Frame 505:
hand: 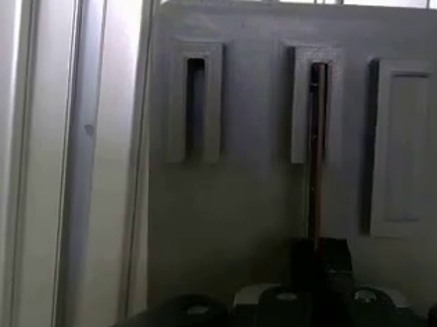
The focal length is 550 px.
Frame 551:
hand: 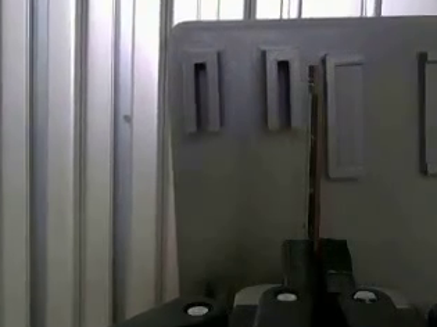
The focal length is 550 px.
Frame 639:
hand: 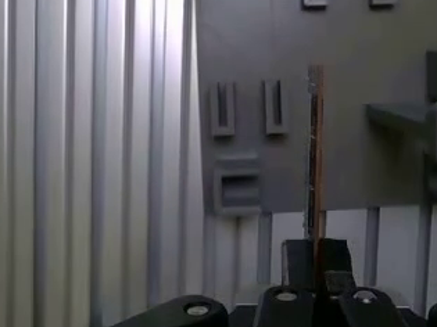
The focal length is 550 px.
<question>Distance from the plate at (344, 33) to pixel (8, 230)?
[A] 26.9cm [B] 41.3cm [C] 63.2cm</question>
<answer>A</answer>
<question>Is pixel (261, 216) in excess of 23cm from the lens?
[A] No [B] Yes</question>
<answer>B</answer>
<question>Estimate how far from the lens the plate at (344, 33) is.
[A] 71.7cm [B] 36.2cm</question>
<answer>B</answer>
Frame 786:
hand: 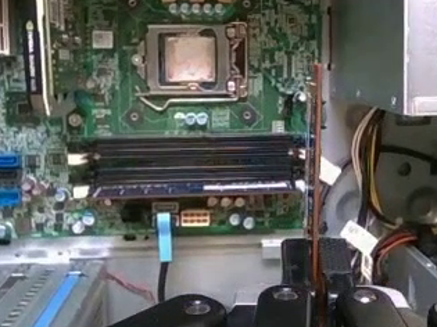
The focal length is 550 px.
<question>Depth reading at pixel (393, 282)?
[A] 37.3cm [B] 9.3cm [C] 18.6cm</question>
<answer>A</answer>
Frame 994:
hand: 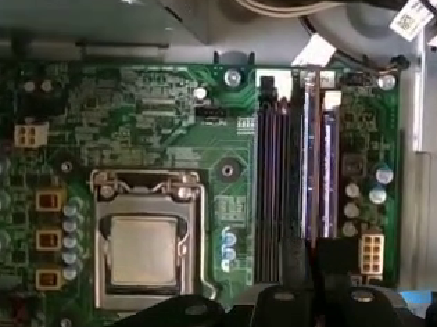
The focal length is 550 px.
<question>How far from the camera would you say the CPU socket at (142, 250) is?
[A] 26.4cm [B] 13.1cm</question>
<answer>A</answer>
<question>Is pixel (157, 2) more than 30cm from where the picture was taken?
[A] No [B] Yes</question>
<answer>A</answer>
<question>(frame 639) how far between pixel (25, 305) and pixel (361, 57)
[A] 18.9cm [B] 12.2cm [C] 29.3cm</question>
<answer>C</answer>
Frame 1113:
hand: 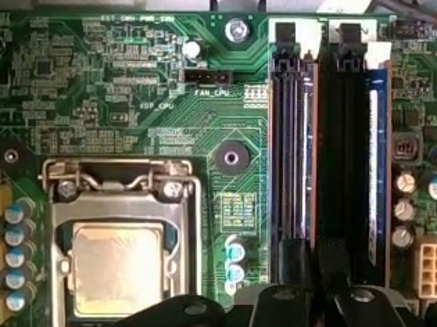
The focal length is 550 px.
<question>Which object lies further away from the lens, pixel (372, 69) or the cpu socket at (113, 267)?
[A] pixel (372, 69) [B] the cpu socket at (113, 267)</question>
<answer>B</answer>
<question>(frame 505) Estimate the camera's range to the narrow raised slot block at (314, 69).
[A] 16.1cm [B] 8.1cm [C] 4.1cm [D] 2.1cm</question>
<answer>A</answer>
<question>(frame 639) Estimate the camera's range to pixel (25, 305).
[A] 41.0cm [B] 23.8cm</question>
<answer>A</answer>
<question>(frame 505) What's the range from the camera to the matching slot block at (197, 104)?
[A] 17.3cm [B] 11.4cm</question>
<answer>A</answer>
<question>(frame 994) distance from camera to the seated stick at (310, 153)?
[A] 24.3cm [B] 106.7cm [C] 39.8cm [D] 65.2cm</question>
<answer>A</answer>
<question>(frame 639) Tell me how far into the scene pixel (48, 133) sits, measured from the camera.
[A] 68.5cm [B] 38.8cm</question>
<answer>B</answer>
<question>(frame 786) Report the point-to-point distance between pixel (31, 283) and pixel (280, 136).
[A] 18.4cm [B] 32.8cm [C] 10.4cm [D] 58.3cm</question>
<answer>A</answer>
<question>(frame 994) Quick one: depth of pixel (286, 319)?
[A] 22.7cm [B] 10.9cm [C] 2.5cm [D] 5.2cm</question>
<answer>B</answer>
